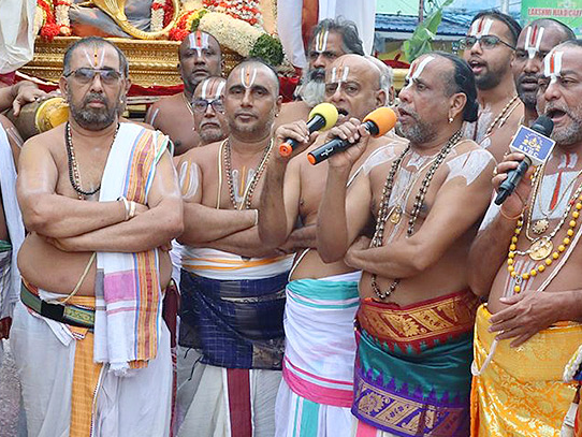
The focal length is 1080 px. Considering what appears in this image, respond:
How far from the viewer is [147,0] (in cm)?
940

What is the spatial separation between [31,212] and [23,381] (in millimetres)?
763

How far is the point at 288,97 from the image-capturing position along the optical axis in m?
7.60

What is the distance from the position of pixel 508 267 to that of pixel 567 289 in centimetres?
24

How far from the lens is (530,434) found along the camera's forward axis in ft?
11.8

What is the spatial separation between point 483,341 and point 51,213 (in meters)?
1.76

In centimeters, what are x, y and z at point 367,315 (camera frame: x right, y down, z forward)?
(29, 36, 416)

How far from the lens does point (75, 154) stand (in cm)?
458

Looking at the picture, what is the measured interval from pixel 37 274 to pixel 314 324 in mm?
1148

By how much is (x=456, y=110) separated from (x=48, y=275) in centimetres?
177

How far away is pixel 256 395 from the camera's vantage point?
4767 mm

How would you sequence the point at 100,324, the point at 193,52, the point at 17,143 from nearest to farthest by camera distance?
the point at 100,324 → the point at 17,143 → the point at 193,52

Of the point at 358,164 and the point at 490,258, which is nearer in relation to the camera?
the point at 490,258

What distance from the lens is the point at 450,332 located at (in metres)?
4.02

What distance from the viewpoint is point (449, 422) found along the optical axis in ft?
13.2

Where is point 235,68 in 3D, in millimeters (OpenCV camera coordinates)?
(-246, -669, 4804)

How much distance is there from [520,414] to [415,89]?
4.13 ft

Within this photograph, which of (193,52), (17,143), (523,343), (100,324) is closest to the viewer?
(523,343)

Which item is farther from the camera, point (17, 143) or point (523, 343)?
point (17, 143)

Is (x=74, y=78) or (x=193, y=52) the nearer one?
(x=74, y=78)

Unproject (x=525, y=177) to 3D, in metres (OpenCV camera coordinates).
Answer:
(0.81, -0.14, 3.74)

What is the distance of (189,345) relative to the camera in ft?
16.2

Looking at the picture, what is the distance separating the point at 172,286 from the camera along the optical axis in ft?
17.0
